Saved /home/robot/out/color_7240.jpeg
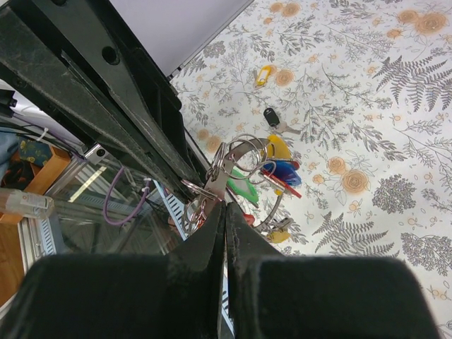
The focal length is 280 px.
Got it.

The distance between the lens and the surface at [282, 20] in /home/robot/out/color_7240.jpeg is 62.5 cm.
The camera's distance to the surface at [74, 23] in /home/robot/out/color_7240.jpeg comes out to 13.3 cm.
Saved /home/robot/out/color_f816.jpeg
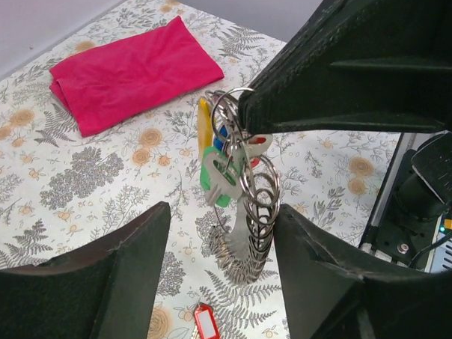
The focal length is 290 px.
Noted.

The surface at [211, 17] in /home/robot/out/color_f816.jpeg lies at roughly 70.3 cm from the camera.
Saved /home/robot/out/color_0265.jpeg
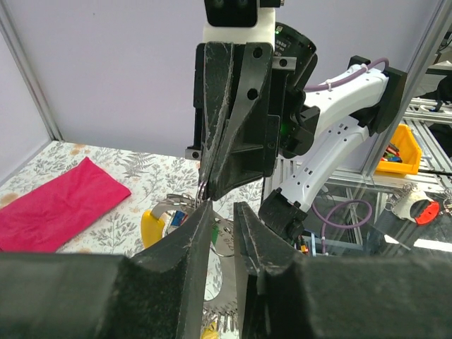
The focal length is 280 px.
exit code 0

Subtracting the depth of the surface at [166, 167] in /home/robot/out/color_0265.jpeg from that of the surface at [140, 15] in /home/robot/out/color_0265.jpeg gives -16.3 cm.
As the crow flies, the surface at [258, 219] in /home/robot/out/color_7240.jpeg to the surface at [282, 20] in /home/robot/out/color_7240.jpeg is 45.6 cm.
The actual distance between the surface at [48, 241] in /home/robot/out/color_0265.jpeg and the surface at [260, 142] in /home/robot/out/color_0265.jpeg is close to 59.0 cm.
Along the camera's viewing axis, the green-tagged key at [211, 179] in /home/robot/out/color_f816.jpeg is 13.9 cm out.
